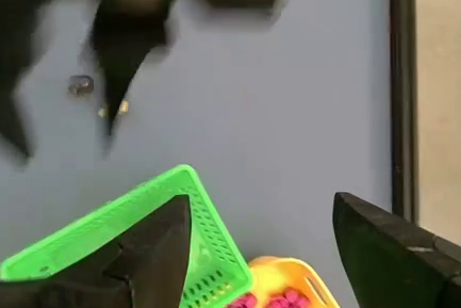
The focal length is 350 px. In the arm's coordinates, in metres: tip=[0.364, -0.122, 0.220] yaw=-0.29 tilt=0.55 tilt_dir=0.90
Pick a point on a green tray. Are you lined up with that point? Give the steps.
Green tray: at (219, 277)
Where the gripper would land: (186, 208)
Error right in the picture ≈ 0.029 m
Error up in the picture ≈ -0.059 m
Picture right, in the arm's axes = (cos(yaw), sin(yaw)) = (cos(-0.29), sin(-0.29)) = (0.958, -0.286)
Picture up, in the arm's axes = (-sin(yaw), cos(yaw)) = (0.286, 0.958)
Move = error right · picture right + error up · picture up = 0.029 · (0.958, -0.286) + (-0.059) · (0.286, 0.958) = (0.011, -0.065) m
Target = tip + move = (0.364, -0.122) + (0.011, -0.065) = (0.375, -0.187) m
Length of the move = √(0.011² + (-0.065)²) = 0.066 m
Lined up (within 0.02 m)? 0.066 ≥ 0.02, so no
